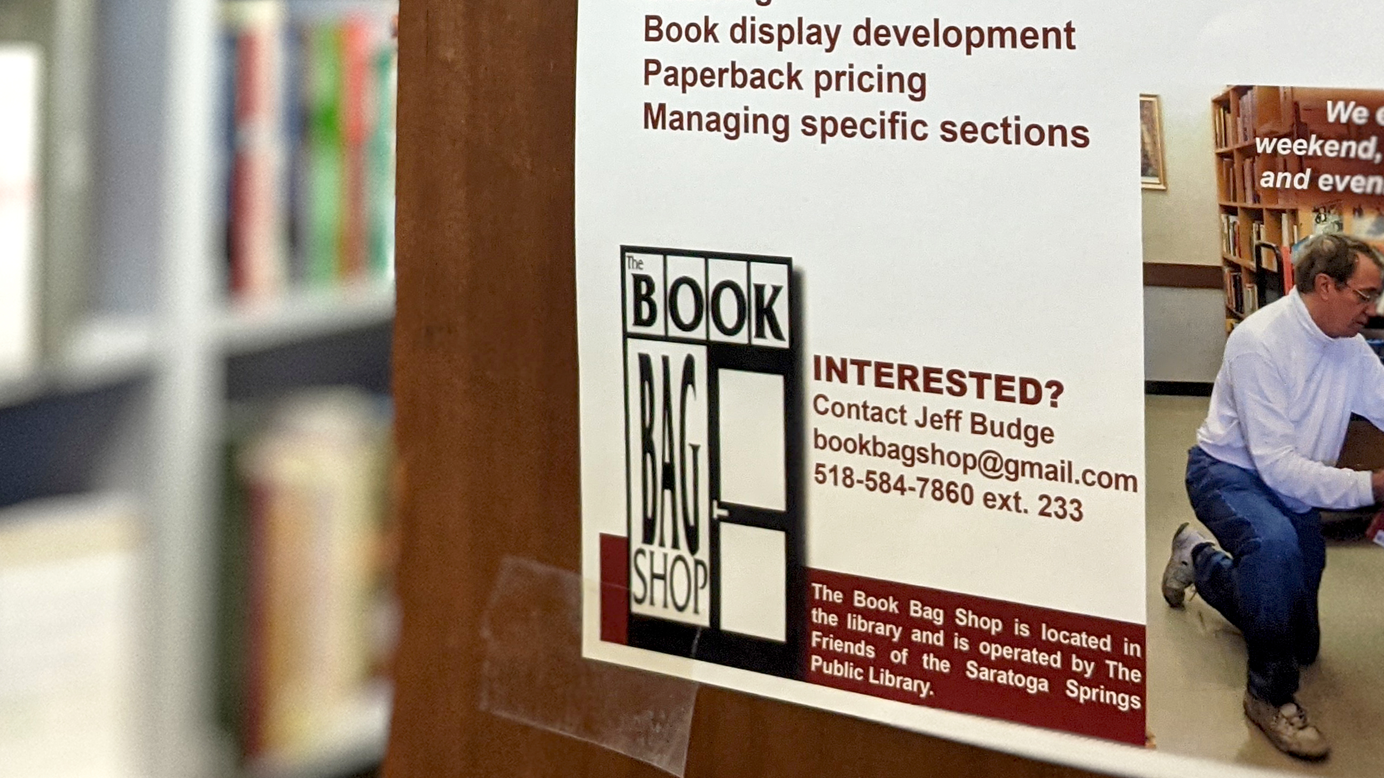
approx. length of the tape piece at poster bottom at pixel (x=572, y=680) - 5.9cm
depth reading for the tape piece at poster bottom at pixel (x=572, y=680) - 58.6cm
